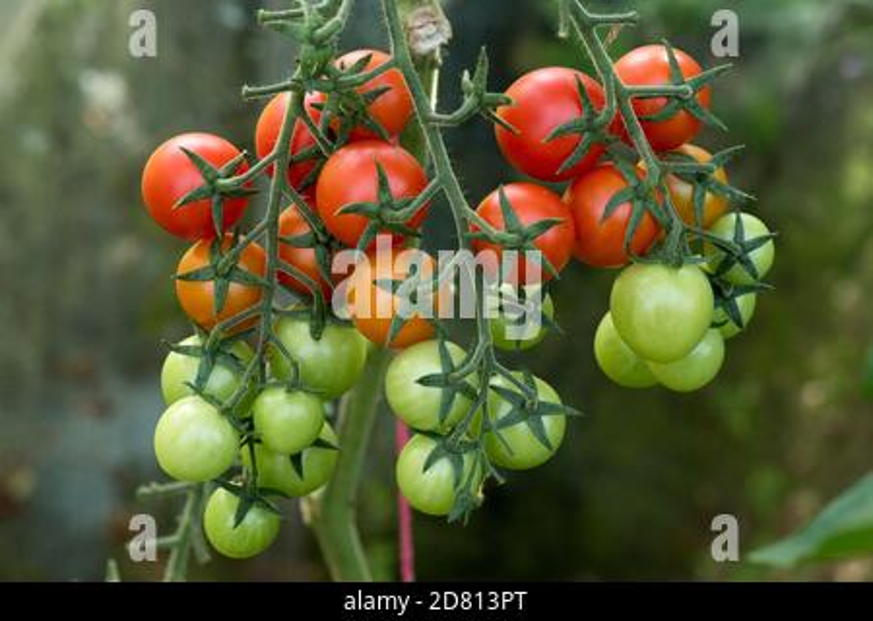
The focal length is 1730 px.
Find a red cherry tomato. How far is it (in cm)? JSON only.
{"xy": [187, 179], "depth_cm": 47.4}
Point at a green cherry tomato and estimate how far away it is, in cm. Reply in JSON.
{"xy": [662, 309], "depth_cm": 45.6}
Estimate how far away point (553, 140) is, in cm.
46.6
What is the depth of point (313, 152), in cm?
47.4
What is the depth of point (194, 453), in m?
0.458
